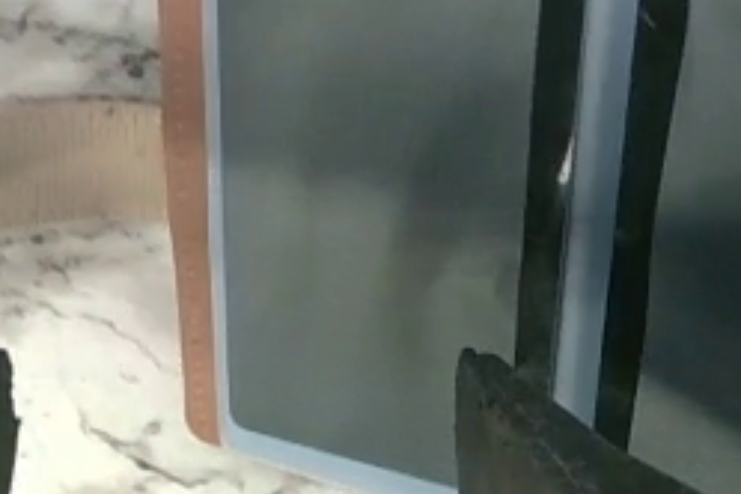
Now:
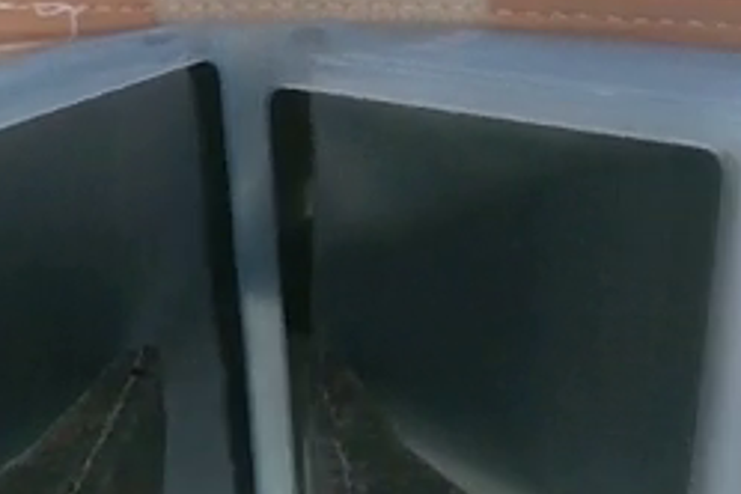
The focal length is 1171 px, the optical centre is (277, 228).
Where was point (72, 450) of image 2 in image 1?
on the gripper
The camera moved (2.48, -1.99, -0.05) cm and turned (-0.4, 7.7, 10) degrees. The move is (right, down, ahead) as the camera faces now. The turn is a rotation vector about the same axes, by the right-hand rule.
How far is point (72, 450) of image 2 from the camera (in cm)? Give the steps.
Same point in image 1: it moves with the camera, so can't triangulate
Depth ≈ 11.0 cm
